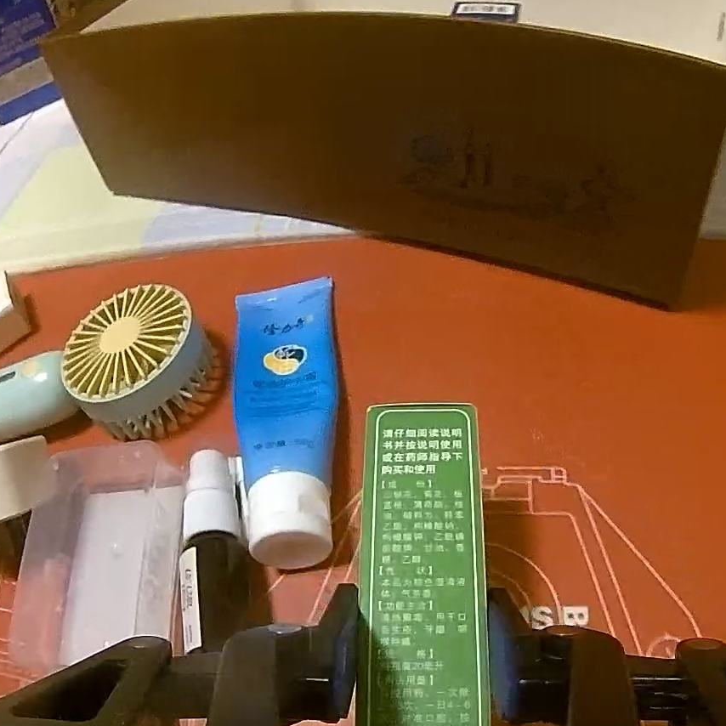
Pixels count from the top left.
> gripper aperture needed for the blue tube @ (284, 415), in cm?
3.9 centimetres
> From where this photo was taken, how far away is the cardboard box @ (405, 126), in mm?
231 millimetres
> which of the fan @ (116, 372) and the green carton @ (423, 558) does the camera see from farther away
the fan
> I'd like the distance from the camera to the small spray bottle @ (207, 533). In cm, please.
20.5 centimetres
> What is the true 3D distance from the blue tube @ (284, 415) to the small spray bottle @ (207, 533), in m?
0.053 metres
